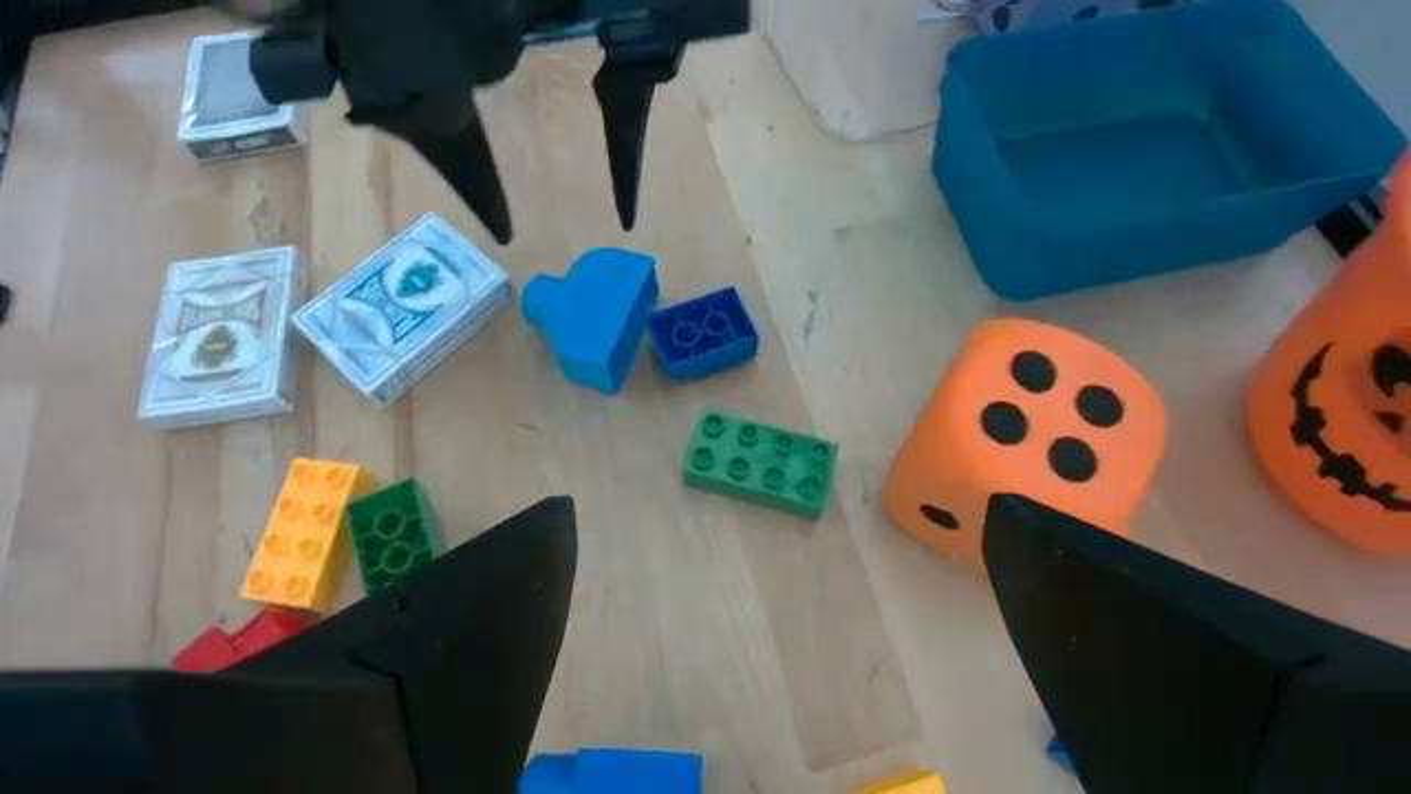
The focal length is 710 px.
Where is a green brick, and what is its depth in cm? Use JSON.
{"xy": [761, 462], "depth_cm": 31.3}
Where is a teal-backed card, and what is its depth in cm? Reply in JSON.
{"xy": [402, 305], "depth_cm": 35.6}
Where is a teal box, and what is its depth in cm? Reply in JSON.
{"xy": [1147, 135], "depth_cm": 41.2}
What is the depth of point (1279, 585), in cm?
30.0
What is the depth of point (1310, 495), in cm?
29.2
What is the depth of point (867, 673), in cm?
29.1
